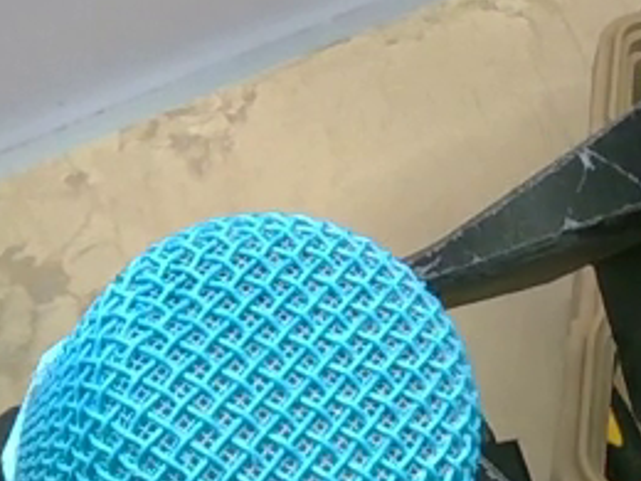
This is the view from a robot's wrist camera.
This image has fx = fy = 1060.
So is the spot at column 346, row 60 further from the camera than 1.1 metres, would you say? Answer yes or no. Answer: No
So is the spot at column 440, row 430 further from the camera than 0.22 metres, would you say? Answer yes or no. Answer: No
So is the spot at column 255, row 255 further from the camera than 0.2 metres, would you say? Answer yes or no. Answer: No
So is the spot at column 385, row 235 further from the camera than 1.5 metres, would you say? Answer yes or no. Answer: No
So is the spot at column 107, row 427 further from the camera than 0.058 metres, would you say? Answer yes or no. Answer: Yes
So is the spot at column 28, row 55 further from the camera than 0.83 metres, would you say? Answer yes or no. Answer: No
